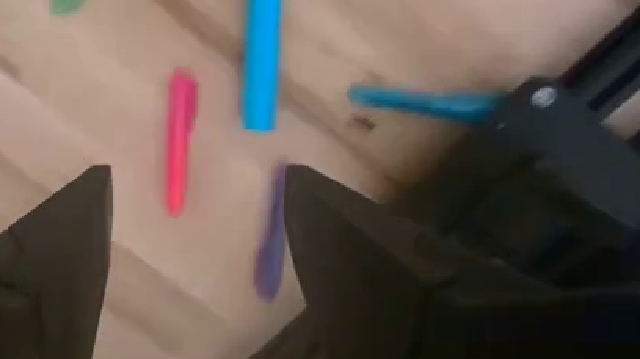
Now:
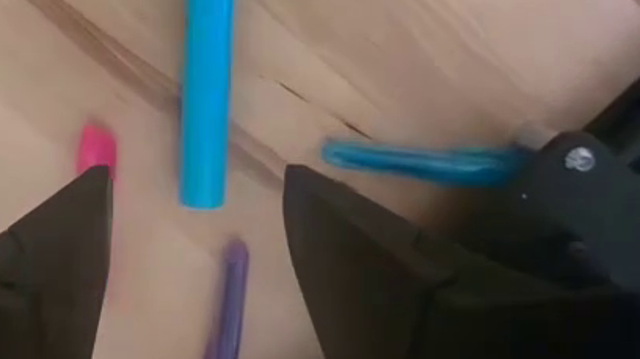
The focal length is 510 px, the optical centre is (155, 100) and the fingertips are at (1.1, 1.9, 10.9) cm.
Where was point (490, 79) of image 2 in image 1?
[477, 39]
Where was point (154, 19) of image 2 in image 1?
out of view
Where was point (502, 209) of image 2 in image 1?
[484, 135]
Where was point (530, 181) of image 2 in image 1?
[505, 114]
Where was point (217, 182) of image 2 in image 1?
[269, 112]
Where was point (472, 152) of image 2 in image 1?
[463, 95]
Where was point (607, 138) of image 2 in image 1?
[573, 85]
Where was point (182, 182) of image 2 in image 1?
[244, 112]
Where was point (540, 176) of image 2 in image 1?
[512, 110]
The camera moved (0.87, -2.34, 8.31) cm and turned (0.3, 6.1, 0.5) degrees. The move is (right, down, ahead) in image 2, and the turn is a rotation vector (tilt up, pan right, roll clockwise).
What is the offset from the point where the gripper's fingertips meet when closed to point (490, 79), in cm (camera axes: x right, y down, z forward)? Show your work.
Match in image 1: (477, 39)
Lens distortion: small
With the camera's turn undone = (477, 39) rotated by (-0.3, -6.1, -0.5) degrees = (405, 43)
Disparity in x = 405 − 490 = -85 px
Pixels from centre = 405 − 155 = 250 px
Depth = (focal length × move right − pixels from centre × move ahead) / disparity = (510 × 0.87 − 250 × 8.31) / (-85) = (443.7 − 2077.5) / (-85) = -1633.8 / (-85) = 19.2 cm
Right of the camera = (x − centre x) × depth / focal length = (490 − 155) × 19.2 / 510 = 12.6 cm
Down from the camera = (y − centre y) × depth / focal length = (79 − 100) × 19.2 / 510 = -0.8 cm
Offset = (right, down, depth) − fingertips = (12.6, -0.8, 19.2) − (1.1, 1.9, 10.9) = (11.5, -2.7, 8.3) cm
Is that point where the fingertips would close? no
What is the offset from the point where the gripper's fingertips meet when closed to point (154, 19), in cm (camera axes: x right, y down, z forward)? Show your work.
Match in image 1: out of view, so can't triangulate
Estimated depth ≈ 19.0 cm
Right of the camera = (x − centre x) × depth / focal length = (154 − 155) × 19.0 / 510 = 0.0 cm
Down from the camera = (y − centre y) × depth / focal length = (19 − 100) × 19.0 / 510 = -3.0 cm
Offset = (right, down, depth) − fingertips = (0.0, -3.0, 19.0) − (1.1, 1.9, 10.9) = (-1.1, -4.9, 8.1) cm
Is that point where the fingertips would close? no
